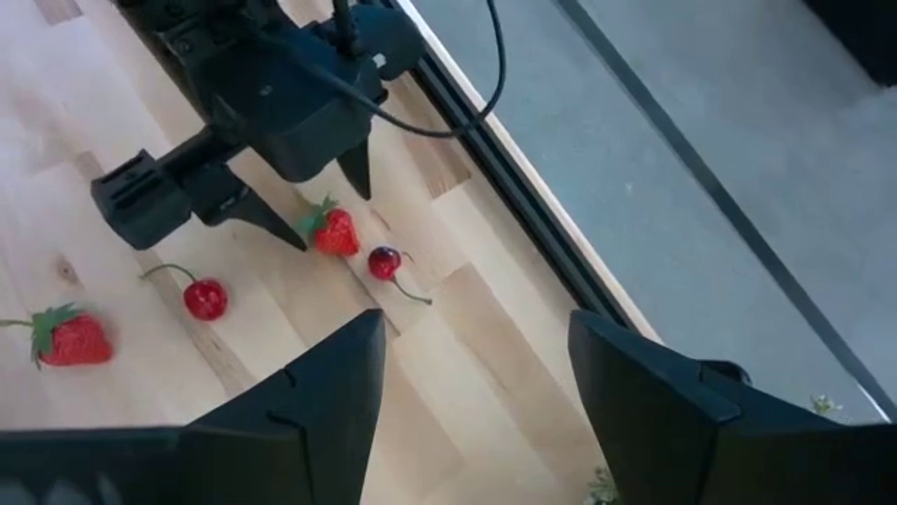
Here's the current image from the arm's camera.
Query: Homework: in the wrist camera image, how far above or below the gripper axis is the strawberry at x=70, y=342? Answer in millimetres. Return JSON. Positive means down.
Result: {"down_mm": 79}
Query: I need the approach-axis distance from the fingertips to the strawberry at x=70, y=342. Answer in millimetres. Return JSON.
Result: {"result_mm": 119}
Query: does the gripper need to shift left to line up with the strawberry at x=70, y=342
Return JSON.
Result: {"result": true}
